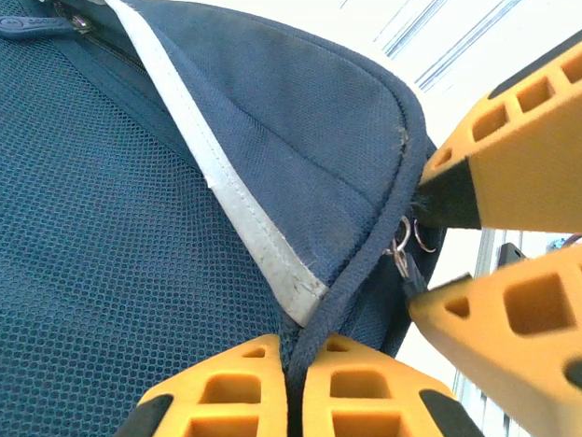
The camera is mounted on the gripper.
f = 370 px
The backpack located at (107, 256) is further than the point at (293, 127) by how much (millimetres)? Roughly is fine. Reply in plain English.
22 mm.
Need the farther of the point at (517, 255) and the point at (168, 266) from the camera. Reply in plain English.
It's the point at (517, 255).
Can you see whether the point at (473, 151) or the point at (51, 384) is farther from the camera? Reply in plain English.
The point at (51, 384).
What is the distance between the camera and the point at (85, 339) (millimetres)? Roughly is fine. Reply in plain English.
123 mm from the camera.
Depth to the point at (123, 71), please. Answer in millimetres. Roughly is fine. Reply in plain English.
Approximately 179 mm.
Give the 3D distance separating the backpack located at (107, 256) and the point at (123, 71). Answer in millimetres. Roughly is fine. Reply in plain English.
Close to 96 mm.
